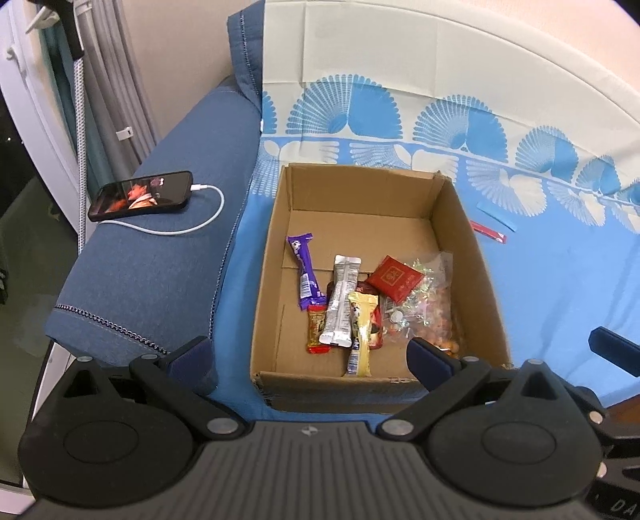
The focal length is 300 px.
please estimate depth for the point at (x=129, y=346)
266 mm or so.
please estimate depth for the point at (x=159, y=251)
336 mm or so.
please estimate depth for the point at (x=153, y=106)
858 mm or so.
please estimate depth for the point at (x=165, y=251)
341 mm or so.
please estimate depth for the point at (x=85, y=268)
297 mm or so.
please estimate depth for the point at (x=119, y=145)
684 mm or so.
